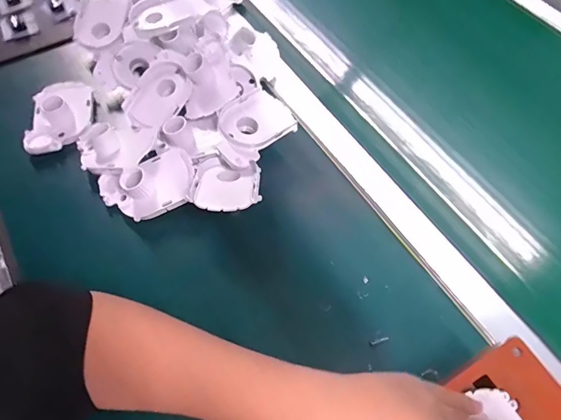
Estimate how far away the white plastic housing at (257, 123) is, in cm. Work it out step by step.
Edge pixels: (226, 138), (284, 105)
Actual span: about 7.5 cm
Span in pixels = sqrt((284 - 226)^2 + (138 - 105)^2) = 67 px
Focal length: about 400 px
Depth = focal length * actual span / span in pixels = 400 * 7.5 / 67 = 44.8 cm
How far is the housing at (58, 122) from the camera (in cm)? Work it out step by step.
Edge pixels: (57, 83), (57, 151)
Actual span: about 8.0 cm
Span in pixels = 151 - 83 = 68 px
Depth = focal length * actual span / span in pixels = 400 * 8.0 / 68 = 47.1 cm
